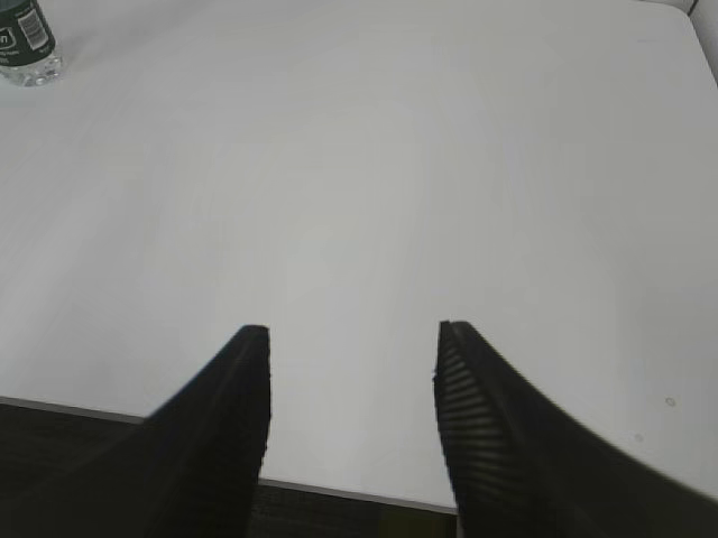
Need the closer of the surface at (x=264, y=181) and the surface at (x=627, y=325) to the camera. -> the surface at (x=627, y=325)
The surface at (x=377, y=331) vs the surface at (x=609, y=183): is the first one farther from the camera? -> nope
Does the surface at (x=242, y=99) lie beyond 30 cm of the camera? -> yep
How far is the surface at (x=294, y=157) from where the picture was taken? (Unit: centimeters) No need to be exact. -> ~49 cm
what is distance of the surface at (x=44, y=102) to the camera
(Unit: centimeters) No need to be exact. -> ~51 cm
